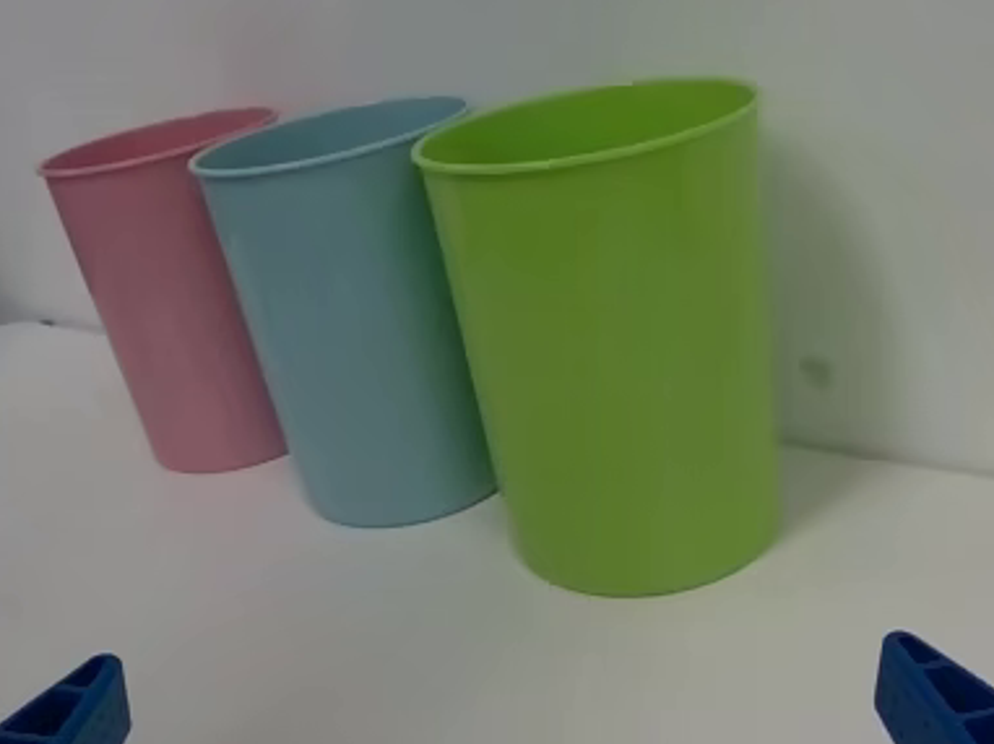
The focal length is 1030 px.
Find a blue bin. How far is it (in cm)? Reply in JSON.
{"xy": [349, 310], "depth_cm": 54.7}
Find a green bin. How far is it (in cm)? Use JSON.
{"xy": [625, 339], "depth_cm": 44.7}
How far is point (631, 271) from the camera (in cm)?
43.2
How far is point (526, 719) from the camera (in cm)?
44.9
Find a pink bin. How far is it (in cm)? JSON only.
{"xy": [157, 300], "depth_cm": 66.0}
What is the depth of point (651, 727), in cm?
43.1
